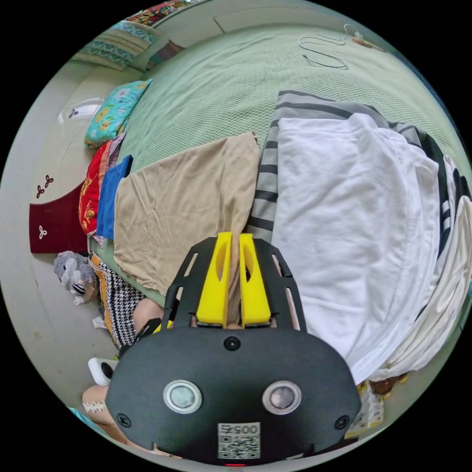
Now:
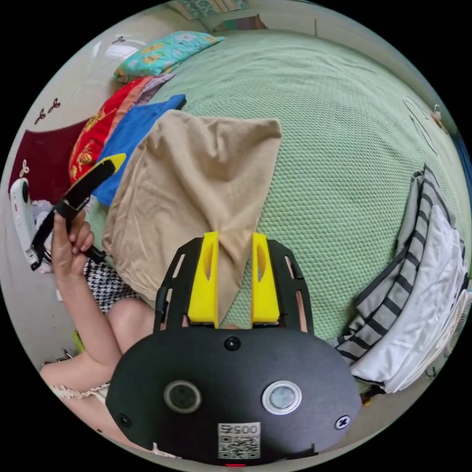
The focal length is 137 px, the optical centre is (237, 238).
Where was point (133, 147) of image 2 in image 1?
[113, 200]
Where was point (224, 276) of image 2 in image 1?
[158, 256]
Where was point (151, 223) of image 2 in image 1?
[130, 240]
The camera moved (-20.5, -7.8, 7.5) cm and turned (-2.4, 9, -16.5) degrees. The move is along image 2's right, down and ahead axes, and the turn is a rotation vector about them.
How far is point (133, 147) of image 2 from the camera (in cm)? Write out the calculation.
Same point in image 1: (113, 200)
Lens distortion: too large to triangulate
Depth by eye ≈ 20.5 cm
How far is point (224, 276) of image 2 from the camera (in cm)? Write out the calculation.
Same point in image 1: (158, 256)
Lens distortion: too large to triangulate
Depth by eye ≈ 17.1 cm
